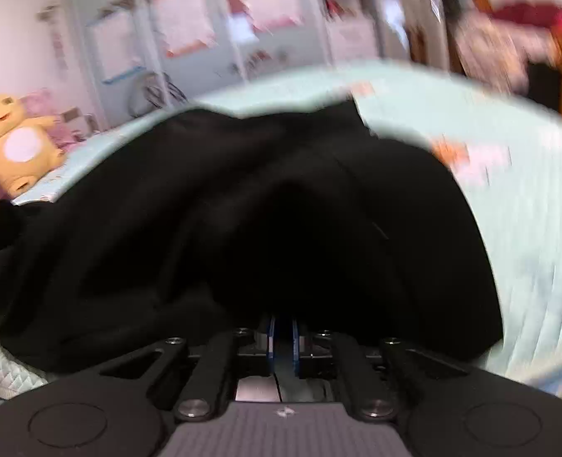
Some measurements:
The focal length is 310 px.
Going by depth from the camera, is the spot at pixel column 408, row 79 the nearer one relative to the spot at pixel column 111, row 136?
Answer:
Yep
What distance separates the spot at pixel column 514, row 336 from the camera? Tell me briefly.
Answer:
About 16.0 cm from the camera.
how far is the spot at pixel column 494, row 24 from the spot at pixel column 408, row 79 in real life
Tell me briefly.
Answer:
About 70.5 cm, straight-line.
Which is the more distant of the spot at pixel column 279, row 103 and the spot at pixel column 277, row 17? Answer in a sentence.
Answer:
The spot at pixel column 277, row 17, it's more distant.
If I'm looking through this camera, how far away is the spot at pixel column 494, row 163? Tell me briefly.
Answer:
35.3 cm or so.
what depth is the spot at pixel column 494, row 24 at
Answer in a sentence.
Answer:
The spot at pixel column 494, row 24 sits about 93.7 cm away.
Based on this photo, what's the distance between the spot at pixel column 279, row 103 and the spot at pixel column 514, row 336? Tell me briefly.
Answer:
Around 89.1 cm, point to point.
